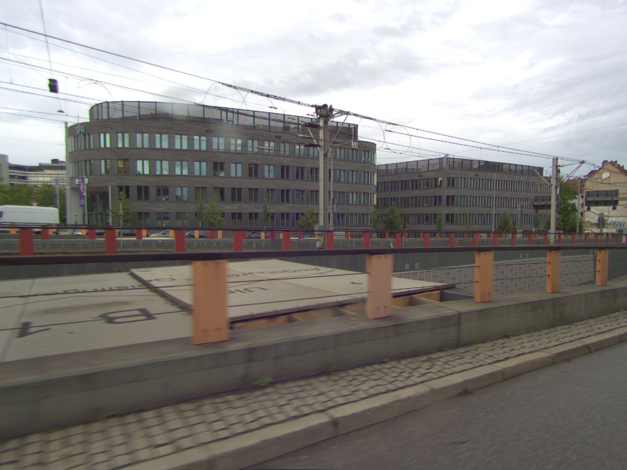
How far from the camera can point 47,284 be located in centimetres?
756

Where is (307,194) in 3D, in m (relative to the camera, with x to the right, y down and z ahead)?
(-1.11, -6.48, 64.40)

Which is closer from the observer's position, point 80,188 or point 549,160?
point 549,160

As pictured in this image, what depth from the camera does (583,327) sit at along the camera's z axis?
606 centimetres

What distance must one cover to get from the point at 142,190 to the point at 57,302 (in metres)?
53.4

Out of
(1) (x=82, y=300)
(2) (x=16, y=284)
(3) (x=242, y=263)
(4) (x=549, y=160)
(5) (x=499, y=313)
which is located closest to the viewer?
(5) (x=499, y=313)

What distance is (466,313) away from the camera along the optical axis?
16.2 feet

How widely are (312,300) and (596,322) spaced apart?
4.67 meters

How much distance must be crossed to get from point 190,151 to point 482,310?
184ft

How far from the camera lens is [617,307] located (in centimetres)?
763

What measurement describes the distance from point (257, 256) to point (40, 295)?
6361 millimetres

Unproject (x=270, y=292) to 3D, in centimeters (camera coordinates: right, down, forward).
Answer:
(-68, 88, 606)

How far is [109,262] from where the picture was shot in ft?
35.1

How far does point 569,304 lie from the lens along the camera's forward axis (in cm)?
667

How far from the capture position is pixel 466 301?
5.22 meters

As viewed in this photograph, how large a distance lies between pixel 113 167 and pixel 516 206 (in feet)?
232

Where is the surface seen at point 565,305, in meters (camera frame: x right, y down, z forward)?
(4.17, 1.13, 6.62)

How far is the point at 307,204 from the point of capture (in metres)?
64.4

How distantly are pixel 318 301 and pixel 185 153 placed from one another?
55063 mm

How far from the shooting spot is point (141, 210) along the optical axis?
57833 mm

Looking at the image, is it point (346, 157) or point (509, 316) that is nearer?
point (509, 316)

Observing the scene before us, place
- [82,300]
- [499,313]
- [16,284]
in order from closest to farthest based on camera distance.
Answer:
[499,313]
[82,300]
[16,284]

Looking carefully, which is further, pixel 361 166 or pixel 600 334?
pixel 361 166
